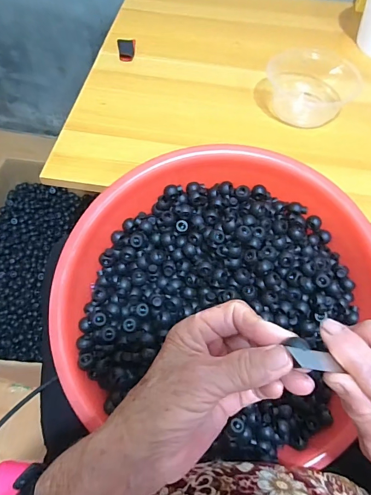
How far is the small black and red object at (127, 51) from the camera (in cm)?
65.0
